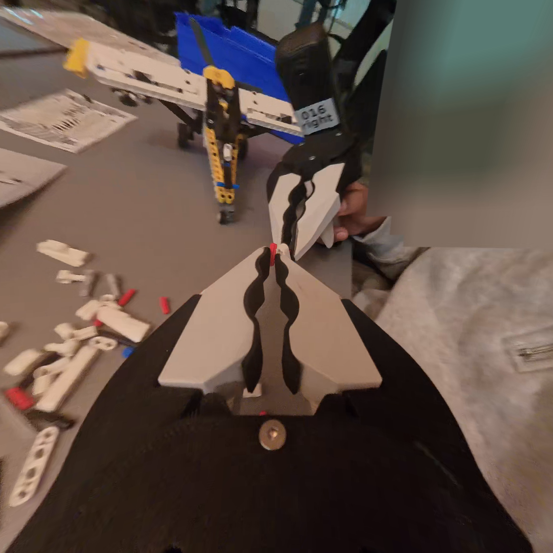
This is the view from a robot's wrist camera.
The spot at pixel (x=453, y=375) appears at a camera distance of eighteen centimetres.
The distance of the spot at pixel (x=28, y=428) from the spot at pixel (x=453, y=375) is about twenty-eight centimetres.
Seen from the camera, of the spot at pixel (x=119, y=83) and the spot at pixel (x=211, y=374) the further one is the spot at pixel (x=119, y=83).
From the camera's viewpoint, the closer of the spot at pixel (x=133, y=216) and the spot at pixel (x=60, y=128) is the spot at pixel (x=133, y=216).
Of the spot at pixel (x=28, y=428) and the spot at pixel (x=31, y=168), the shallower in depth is the spot at pixel (x=28, y=428).
